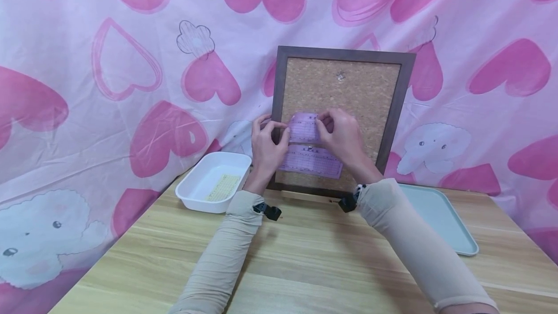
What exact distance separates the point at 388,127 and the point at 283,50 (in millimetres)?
315

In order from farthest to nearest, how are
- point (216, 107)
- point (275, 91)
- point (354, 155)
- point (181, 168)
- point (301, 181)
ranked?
point (181, 168)
point (216, 107)
point (301, 181)
point (275, 91)
point (354, 155)

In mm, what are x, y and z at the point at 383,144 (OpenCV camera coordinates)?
(255, -34, 503)

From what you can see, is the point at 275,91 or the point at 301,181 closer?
the point at 275,91

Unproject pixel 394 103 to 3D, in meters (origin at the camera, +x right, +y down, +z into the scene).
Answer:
(0.266, -0.137, 0.473)

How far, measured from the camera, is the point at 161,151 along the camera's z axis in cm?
59.0

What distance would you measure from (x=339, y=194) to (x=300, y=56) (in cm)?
39.7

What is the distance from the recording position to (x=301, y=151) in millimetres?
537

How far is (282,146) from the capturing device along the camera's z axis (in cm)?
47.6

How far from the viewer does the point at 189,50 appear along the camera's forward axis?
513mm

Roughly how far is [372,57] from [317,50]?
12.1 centimetres

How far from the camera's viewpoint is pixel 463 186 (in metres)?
0.677

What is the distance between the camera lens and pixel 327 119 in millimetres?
494

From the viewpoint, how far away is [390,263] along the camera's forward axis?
0.456 metres

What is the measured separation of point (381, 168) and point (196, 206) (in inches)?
19.38

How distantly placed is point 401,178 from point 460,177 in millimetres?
175

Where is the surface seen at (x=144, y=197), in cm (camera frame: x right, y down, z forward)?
(-37.3, 12.4, 57.9)

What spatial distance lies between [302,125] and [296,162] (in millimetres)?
110

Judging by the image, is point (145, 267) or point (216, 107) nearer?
point (145, 267)

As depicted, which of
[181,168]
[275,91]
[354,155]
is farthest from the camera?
[181,168]

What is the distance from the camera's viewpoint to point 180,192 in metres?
0.553

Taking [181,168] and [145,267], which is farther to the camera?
[181,168]

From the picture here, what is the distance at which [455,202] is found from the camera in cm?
61.3
